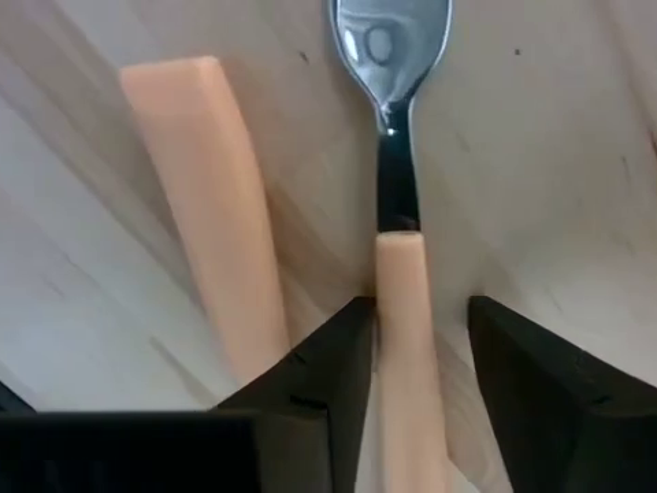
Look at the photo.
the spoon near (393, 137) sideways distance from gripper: Left by 10mm
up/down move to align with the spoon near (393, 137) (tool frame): Up by 45mm
